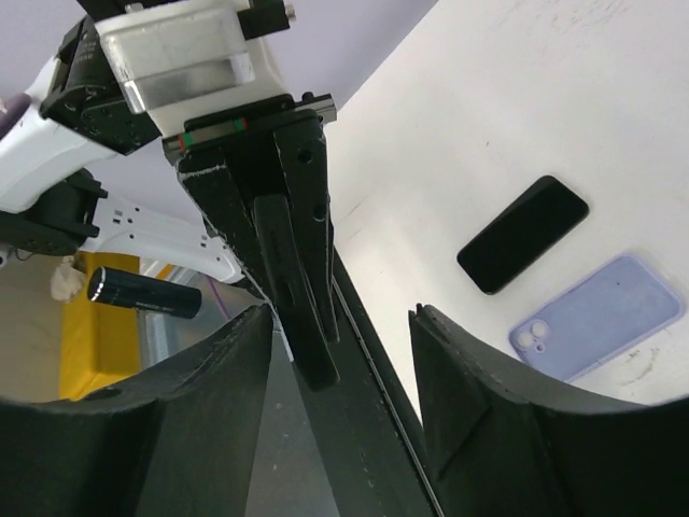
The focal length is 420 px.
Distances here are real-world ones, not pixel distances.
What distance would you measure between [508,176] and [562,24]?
0.209m

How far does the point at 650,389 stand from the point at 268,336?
38.6 cm

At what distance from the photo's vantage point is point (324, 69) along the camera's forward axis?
71.3cm

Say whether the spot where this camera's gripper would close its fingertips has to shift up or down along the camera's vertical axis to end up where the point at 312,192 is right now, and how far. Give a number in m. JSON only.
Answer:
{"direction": "up", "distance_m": 0.052}

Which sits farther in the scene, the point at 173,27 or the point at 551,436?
the point at 173,27

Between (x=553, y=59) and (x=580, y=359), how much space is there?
1.202 ft

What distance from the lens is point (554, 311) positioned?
435 millimetres

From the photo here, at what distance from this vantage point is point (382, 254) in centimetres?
60.7

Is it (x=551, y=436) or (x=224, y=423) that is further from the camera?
(x=224, y=423)

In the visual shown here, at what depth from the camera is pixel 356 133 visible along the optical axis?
71.7 centimetres

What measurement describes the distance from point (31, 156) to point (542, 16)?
60.1cm

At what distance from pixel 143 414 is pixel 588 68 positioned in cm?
58.8

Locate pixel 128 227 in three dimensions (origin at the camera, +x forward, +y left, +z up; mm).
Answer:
(480, 251, 39)

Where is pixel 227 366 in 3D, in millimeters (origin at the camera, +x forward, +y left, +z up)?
(91, 26, -23)

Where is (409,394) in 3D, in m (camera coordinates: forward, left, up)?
(0.520, -0.079, -0.165)

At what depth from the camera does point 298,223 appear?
21.2cm

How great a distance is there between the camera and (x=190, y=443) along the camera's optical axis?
0.228ft

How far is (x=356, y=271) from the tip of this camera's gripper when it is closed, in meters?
0.481

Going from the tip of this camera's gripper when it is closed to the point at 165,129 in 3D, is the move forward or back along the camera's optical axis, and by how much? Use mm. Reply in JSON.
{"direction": "forward", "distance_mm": 36}

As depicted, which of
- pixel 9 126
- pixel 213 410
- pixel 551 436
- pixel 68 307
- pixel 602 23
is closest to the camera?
pixel 551 436

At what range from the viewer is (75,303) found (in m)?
2.326

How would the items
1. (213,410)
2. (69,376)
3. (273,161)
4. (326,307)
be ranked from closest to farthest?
(213,410), (273,161), (326,307), (69,376)

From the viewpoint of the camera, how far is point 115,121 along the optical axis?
26.9 centimetres

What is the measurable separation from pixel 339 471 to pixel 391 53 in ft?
2.177

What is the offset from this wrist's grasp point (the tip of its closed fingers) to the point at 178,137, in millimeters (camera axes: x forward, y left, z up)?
(34, 72, 72)

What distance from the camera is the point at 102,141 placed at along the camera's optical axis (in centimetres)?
29.0
